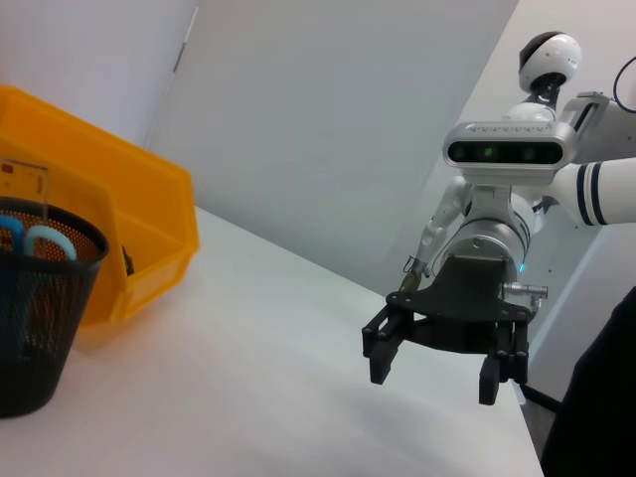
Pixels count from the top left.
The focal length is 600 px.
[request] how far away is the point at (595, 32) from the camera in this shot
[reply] 2779 mm
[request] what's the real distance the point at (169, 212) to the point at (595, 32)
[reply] 2810 mm
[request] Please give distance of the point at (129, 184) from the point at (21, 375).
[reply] 231 mm
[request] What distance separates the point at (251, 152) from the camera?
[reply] 882 mm
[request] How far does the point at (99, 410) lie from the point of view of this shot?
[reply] 386 mm
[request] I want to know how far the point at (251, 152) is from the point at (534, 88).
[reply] 1574 mm
